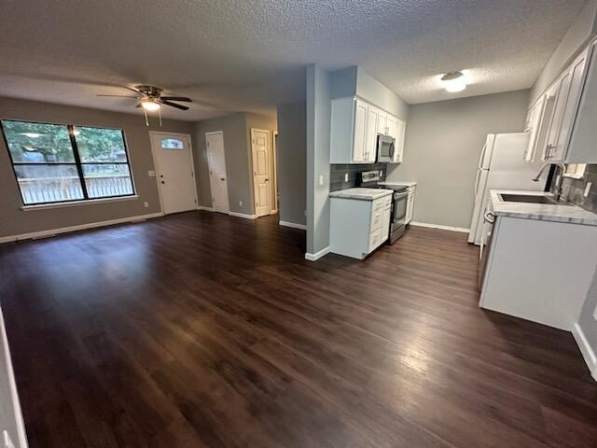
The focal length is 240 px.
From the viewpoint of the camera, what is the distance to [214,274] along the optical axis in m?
3.11

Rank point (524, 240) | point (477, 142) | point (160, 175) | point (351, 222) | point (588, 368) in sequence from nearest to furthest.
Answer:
point (588, 368)
point (524, 240)
point (351, 222)
point (477, 142)
point (160, 175)

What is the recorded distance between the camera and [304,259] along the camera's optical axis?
357 centimetres

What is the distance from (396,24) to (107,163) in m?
6.23

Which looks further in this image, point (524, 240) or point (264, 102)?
point (264, 102)

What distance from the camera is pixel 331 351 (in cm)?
184

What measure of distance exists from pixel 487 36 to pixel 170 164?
685cm

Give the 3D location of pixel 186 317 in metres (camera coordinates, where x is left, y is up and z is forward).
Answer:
(1.06, -0.89, 2.25)

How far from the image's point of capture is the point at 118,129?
5.49 m

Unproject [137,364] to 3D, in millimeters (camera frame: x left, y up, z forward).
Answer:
(1173, -1023, 1734)

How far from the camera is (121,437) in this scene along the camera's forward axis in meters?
1.27

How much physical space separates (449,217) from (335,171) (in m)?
2.90

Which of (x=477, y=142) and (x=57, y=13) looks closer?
(x=57, y=13)

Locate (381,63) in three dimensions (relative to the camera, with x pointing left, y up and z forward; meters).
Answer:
(-1.01, 1.95, 2.88)

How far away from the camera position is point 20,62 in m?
2.70

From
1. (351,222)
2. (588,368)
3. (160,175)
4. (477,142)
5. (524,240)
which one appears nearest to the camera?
(588,368)

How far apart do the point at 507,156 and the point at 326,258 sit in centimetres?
318

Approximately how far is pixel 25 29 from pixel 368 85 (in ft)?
11.8

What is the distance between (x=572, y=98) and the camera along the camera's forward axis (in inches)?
73.2

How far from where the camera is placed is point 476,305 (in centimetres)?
238

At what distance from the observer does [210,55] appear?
2.65m

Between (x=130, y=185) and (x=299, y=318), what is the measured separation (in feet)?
19.2

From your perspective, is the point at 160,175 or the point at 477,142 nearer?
the point at 477,142
